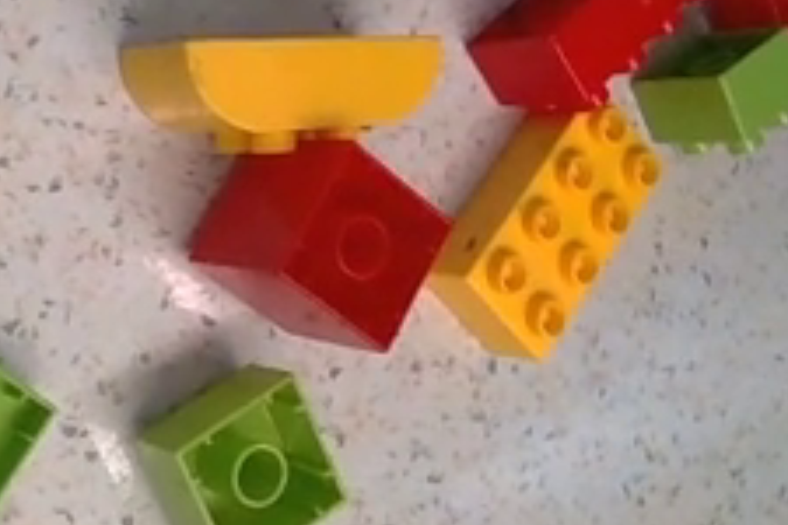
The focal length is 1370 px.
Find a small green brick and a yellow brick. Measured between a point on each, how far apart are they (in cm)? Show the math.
Small green brick: at (236, 460), depth ~ 27.9 cm
Yellow brick: at (250, 92), depth ~ 27.5 cm
Offset in the image plane ~ 7.5 cm
Depth offset = 27.9 - 27.5 = 0.4 cm
Total distance = sqrt(offset in the image plane**2 + depth offset**2) = sqrt(7.5**2 + 0.4**2) = 7.5 cm
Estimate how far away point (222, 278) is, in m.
0.29
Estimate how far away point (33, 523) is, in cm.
27.9
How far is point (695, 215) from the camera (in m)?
0.38
